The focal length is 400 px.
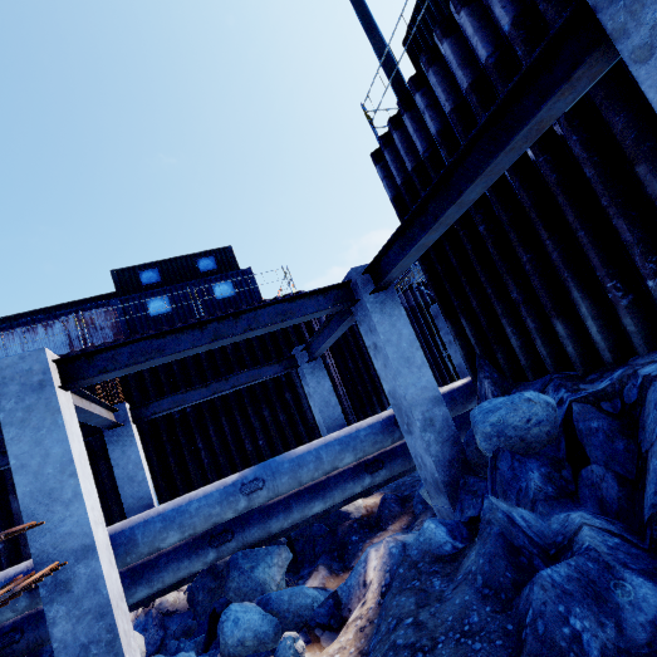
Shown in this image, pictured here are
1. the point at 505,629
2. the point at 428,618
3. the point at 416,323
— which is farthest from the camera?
the point at 416,323

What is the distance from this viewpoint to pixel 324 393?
1103 centimetres

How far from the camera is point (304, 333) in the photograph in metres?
16.4

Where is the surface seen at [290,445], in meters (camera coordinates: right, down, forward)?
(-1.39, 4.37, 14.89)

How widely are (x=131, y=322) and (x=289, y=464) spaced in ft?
41.8

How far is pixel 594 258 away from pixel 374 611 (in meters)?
5.32

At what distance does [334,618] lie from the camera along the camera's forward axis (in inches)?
220

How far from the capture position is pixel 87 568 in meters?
4.52

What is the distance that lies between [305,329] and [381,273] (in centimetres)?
1044

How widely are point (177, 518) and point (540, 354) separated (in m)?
6.68

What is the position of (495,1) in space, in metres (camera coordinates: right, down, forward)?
(2.35, -4.58, 5.70)

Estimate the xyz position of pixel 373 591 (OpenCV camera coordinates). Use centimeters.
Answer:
(58, 335, 503)

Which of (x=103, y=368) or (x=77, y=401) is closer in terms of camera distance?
(x=103, y=368)

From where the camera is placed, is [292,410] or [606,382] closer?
[606,382]

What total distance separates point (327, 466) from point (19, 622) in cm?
529

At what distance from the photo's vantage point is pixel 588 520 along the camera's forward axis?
338 centimetres

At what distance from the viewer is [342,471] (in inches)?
322

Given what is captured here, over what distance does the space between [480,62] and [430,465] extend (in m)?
6.28

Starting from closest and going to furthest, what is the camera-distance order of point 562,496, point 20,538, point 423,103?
point 562,496, point 423,103, point 20,538

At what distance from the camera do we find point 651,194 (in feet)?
15.1

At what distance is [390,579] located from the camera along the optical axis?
4.83 m

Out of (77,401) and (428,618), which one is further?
(77,401)

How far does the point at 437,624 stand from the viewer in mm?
3317
